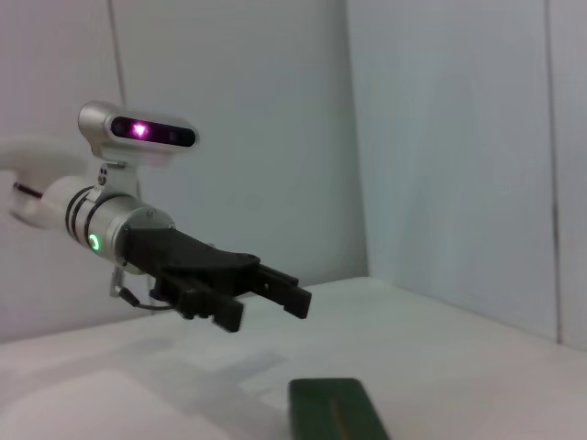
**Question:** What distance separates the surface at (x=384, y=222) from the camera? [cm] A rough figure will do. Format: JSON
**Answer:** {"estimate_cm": 95}

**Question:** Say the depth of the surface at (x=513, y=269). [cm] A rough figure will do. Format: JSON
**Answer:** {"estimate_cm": 67}

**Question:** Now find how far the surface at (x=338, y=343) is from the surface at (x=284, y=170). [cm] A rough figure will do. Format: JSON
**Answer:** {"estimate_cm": 36}

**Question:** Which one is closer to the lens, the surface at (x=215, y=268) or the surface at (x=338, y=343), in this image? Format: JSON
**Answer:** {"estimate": "surface at (x=215, y=268)"}

